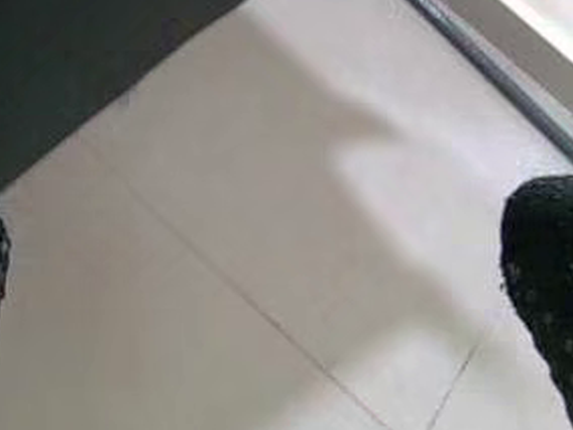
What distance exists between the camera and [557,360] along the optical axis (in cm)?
9.3

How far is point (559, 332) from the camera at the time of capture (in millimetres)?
93

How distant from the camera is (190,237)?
2.957ft

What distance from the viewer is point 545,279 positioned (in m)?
0.097

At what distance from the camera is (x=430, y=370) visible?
0.967 metres

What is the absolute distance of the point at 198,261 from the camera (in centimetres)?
89.5
